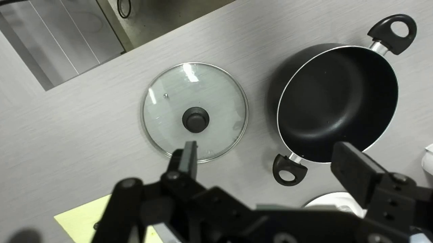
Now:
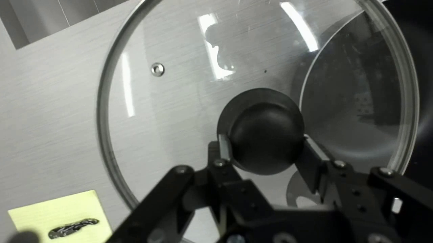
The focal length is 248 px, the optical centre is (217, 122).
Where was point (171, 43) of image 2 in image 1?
[179, 73]
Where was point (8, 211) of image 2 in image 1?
[54, 216]
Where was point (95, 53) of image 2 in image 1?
[117, 86]
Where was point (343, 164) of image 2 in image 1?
on the gripper
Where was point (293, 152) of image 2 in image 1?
moved
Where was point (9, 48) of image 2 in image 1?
[39, 90]
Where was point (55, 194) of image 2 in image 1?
[94, 196]
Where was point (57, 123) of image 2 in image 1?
[90, 143]
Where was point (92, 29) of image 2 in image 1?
[113, 68]
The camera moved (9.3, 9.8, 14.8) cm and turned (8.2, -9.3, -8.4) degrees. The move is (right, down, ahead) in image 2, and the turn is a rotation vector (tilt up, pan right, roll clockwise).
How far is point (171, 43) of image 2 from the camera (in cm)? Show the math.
In image 1: (179, 73)
Lens distortion: small
Without the rotation = (179, 73) rotated by (-8.2, 9.3, 8.4) degrees = (225, 107)
Disparity in y = 107 − 43 = 64 px
Pixels from centre = 107 − 122 = -15 px
Depth = (focal length × move down − pixels from centre × move ahead) ÷ disparity = (248 × 9.8 − (-15) × 14.8) ÷ 64 = (2430.4 − (-222)) ÷ 64 = 2652.4 ÷ 64 = 41.4 cm
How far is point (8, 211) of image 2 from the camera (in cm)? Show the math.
In image 1: (54, 216)
Lens distortion: small
Without the rotation = (54, 216) rotated by (-8.2, 9.3, 8.4) degrees = (86, 226)
Disparity in x = 86 − 8 = 78 px
Pixels from centre = 86 − 217 = -131 px
Depth = (focal length × move right − pixels from centre × move ahead) ÷ disparity = (248 × 9.3 − (-131) × 14.8) ÷ 78 = (2306.4 − (-1938.8)) ÷ 78 = 4245.2 ÷ 78 = 54.4 cm
